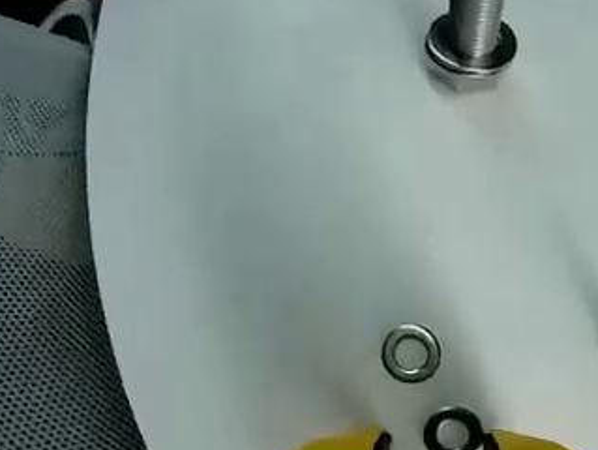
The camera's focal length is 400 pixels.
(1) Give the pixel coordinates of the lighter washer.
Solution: (409,355)
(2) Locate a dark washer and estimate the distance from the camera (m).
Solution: (450,432), 0.110 m
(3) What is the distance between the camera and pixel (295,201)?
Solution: Approximately 0.154 m.
